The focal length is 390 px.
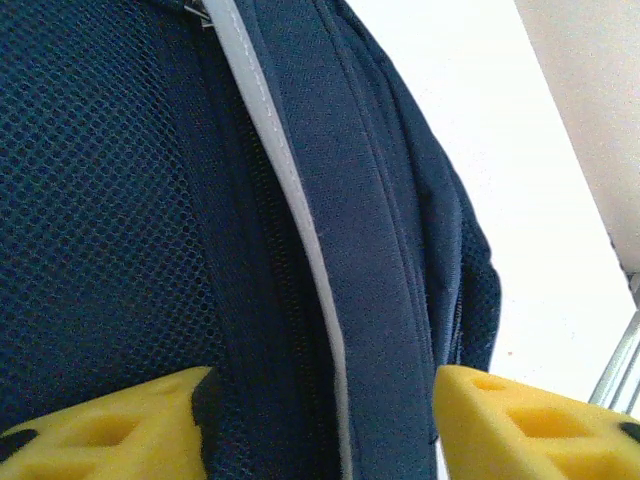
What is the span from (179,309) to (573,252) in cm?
36.1

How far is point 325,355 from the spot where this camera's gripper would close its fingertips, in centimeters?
1.9

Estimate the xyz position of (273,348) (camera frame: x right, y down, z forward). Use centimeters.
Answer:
(-1.3, 3.0, 10.7)

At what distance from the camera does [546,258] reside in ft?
1.062

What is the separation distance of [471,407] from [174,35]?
11.7 centimetres

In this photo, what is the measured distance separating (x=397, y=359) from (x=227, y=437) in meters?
0.052

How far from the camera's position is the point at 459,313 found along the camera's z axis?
0.178m

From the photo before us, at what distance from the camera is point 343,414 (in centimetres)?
11.0

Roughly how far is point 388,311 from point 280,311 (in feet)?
0.105

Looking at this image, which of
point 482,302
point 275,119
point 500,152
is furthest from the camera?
point 500,152

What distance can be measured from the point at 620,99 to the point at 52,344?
467 mm

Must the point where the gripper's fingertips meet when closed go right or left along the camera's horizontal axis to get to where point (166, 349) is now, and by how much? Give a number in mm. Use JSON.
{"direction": "left", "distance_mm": 37}

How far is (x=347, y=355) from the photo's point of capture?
0.363 ft

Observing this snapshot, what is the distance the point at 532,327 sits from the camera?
1.017 feet

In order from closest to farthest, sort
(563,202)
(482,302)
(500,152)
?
(482,302), (500,152), (563,202)

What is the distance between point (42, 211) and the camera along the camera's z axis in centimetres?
8.2

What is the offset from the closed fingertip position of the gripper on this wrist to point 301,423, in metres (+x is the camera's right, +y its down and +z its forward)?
(-0.007, 0.017, 0.015)

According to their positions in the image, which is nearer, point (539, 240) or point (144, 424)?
point (144, 424)

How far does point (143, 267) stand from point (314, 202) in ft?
0.158

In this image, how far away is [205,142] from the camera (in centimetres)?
10.7

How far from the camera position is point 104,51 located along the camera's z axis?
9.5cm

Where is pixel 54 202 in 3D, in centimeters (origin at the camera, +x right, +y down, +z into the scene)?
(-5.7, -0.7, 8.3)

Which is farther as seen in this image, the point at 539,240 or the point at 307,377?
the point at 539,240

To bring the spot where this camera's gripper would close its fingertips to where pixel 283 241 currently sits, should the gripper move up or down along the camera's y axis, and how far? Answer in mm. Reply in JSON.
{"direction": "up", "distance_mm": 34}

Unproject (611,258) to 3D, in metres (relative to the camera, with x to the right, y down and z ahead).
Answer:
(0.285, 0.020, 0.381)

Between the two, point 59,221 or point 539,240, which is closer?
point 59,221

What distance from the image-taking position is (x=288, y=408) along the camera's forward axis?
0.107 meters
